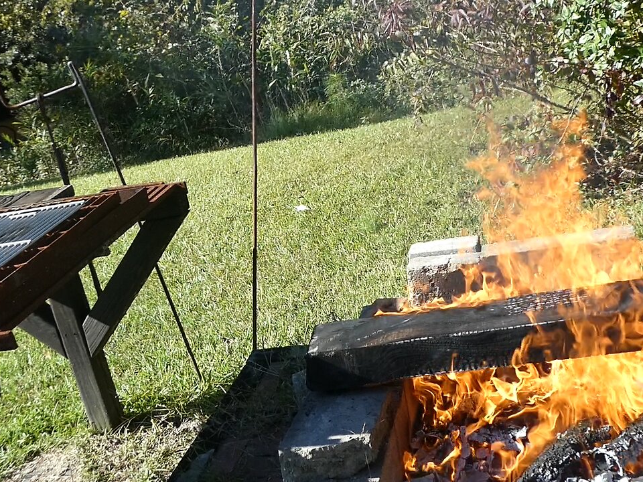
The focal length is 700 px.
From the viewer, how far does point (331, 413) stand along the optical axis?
7.15 feet

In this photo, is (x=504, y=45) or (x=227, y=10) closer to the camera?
(x=504, y=45)

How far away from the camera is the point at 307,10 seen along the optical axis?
10973mm

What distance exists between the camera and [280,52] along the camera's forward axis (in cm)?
1109

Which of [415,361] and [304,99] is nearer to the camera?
[415,361]

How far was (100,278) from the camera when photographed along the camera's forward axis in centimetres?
580

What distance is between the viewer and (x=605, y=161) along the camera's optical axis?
16.5 ft

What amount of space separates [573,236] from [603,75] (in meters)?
1.89

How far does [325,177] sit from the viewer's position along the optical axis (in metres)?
7.31

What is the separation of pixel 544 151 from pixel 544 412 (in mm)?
3038

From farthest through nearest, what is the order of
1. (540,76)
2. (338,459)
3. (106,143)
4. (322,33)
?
(322,33) > (540,76) > (106,143) > (338,459)

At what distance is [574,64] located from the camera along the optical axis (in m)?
4.49

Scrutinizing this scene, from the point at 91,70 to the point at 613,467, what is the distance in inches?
441

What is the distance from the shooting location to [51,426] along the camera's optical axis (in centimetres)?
357

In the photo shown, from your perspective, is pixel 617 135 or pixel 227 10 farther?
pixel 227 10

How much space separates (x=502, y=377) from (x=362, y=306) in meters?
1.47

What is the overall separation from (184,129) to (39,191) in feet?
27.0

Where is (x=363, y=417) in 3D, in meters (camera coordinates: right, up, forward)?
(0.13, -0.53, 2.11)

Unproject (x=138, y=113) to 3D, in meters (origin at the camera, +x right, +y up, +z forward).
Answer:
(-3.01, 2.10, 11.62)

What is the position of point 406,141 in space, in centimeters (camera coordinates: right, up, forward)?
(98, 115, 804)

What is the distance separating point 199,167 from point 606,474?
7760 millimetres

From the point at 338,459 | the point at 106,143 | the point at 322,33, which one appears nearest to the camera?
the point at 338,459

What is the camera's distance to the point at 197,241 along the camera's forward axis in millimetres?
6190
